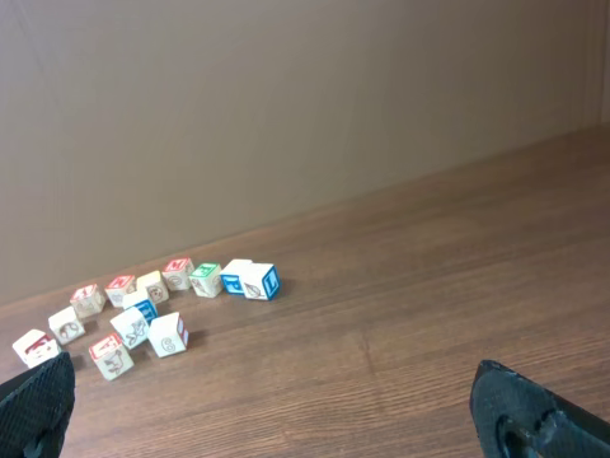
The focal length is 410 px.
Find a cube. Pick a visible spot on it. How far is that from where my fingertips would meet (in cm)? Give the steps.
Where the fingertips would meet: at (272, 379), depth ≈ 9.5 cm
Cube: at (108, 351), depth ≈ 40.7 cm
Ahead = object depth − fingertip depth = 40.7 − 9.5 = 31.2 cm
Right of the fingertips ≈ -16.3 cm
Down from the fingertips ≈ 8.8 cm
Distance = √(ahead² + right² + down²) = √(31.2² + (-16.3)² + 8.8²) = 36.3 cm
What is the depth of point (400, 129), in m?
0.59
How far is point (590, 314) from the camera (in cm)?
31.3
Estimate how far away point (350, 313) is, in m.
0.40
